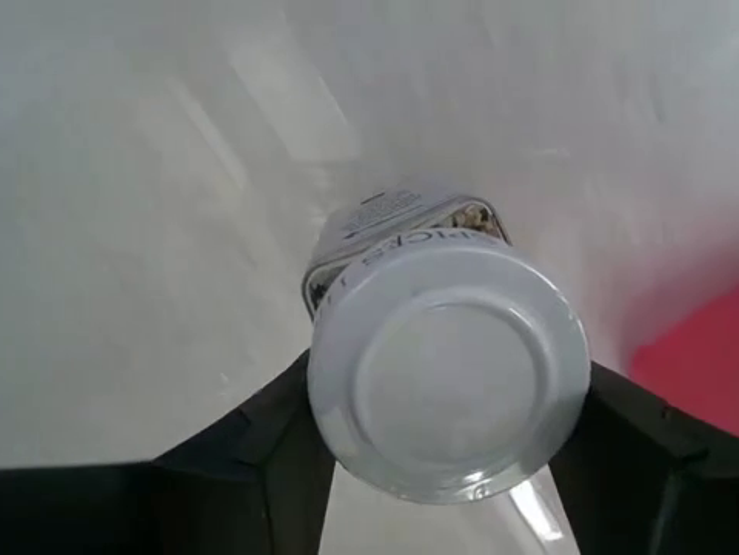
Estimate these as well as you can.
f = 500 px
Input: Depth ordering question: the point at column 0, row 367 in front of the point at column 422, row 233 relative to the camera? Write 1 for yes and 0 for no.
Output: 0
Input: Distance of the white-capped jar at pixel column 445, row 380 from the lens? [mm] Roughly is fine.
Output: 80 millimeters.
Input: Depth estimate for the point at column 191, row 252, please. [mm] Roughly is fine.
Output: 222 millimeters.
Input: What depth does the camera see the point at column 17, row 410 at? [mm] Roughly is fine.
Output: 249 millimeters.
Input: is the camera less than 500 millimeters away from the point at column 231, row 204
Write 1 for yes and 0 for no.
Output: 1
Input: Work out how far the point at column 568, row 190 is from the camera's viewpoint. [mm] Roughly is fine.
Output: 205 millimeters.
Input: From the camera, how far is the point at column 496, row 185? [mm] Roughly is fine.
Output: 207 millimeters.
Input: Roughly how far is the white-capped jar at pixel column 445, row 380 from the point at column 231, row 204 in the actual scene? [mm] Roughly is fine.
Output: 160 millimeters.
